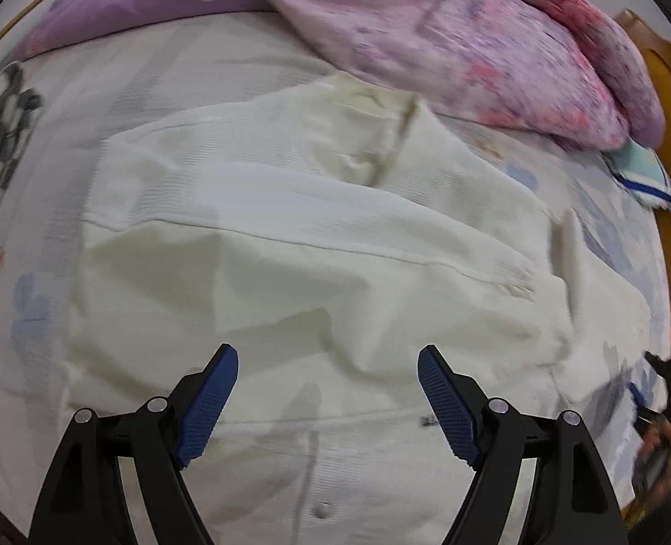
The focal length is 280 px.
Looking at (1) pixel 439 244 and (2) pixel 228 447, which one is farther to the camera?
(1) pixel 439 244

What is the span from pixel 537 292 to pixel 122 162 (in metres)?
0.449

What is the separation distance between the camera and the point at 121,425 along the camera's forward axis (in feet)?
0.190

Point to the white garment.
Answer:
[308,253]

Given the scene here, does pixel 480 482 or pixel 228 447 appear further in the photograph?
pixel 228 447

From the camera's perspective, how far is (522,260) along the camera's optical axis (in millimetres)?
256

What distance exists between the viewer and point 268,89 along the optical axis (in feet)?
0.820

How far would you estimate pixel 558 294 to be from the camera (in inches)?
10.18

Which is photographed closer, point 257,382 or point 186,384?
point 186,384

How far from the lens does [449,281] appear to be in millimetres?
231

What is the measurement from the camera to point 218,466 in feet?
0.521

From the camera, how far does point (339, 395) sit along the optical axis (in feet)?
0.627

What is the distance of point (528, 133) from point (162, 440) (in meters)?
0.490

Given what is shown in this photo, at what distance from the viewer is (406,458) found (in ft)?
0.605

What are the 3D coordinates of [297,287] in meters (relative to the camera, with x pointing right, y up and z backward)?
(-0.026, -0.010, -0.194)

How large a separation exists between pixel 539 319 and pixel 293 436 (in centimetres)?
26.5

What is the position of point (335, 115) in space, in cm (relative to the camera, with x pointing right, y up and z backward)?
(0.0, 15.7, -25.3)

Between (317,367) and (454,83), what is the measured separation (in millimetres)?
331
